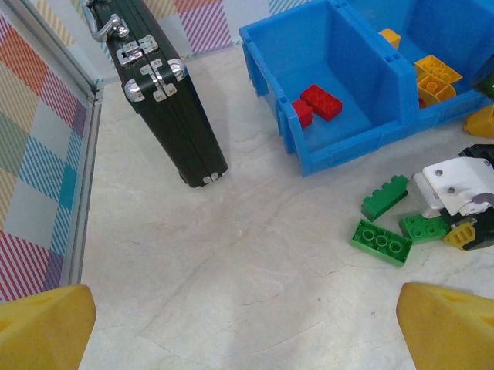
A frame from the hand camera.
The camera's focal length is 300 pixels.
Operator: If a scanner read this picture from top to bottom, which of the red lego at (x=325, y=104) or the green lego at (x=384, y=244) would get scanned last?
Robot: The green lego
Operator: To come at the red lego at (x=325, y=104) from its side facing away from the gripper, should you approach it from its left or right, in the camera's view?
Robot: Right
